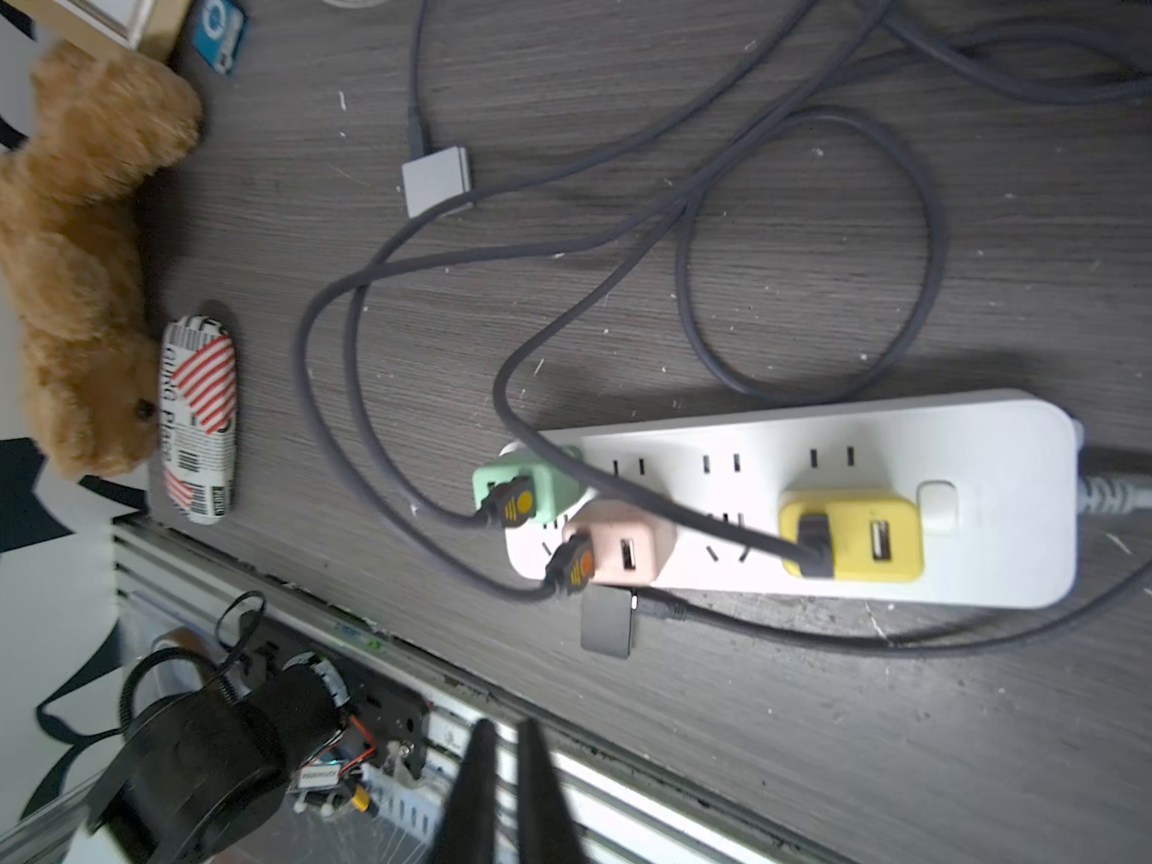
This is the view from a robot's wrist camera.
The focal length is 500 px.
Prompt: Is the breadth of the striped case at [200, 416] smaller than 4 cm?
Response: No

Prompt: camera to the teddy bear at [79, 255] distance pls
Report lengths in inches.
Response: I'd estimate 13.6 in.

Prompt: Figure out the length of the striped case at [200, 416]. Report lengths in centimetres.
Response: That's around 16.2 cm.

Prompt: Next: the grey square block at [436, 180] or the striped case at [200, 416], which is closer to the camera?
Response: The grey square block, I think.

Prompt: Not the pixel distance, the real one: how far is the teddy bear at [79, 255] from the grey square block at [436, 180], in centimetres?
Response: Best guess: 26.4 cm.

